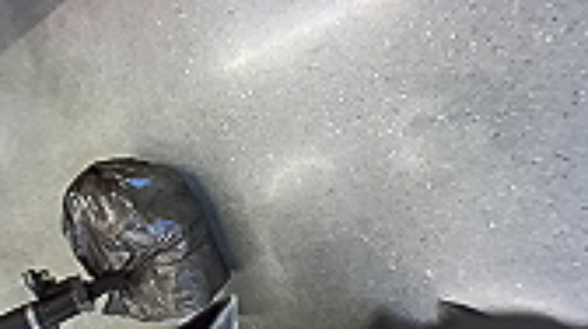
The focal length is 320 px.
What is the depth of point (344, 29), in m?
0.503
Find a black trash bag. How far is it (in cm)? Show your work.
Location: (138, 232)
Edges: (87, 269), (202, 209)
Span in pixels = √((202 - 87)² + (269 - 209)²) = 130 px
Real span ≈ 25.2 cm
Depth = focal length · real span / span in pixels = 320 · 25.2 / 130 = 62.0 cm
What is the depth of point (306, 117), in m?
0.553
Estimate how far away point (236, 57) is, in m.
0.592
